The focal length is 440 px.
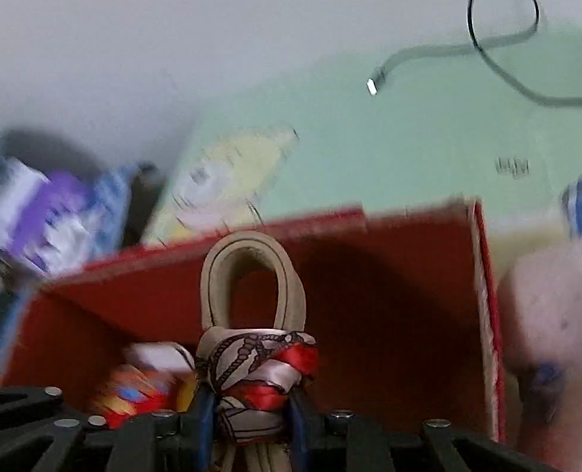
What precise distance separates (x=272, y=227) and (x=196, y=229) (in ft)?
0.857

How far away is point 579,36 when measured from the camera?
0.400 meters

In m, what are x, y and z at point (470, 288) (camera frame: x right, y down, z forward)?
(0.094, 0.026, 0.217)

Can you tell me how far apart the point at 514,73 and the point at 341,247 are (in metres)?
0.349

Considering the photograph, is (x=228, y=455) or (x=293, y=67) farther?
(x=293, y=67)

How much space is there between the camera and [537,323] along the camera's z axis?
0.481 feet

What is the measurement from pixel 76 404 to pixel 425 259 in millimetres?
271

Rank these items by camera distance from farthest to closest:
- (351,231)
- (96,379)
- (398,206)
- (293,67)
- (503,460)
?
(293,67) → (398,206) → (96,379) → (351,231) → (503,460)

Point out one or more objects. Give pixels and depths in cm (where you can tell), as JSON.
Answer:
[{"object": "beige belt", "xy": [253, 272]}, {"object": "open red box", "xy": [407, 317], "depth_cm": 24.9}, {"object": "green mat", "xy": [460, 139], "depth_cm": 38.1}, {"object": "red-and-white patterned scarf knot", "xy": [256, 370], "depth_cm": 11.7}, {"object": "loose cable", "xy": [502, 41]}]

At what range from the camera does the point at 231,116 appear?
22.68 inches

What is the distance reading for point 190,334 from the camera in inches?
12.24

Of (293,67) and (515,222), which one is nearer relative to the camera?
(515,222)

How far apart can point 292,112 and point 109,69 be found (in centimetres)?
30.5

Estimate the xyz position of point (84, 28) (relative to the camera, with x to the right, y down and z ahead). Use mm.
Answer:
(-290, -313, 542)

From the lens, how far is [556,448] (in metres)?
0.131

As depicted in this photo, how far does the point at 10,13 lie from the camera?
0.515 meters

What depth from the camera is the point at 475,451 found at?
2.92 inches

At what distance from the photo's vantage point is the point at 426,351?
0.272 metres
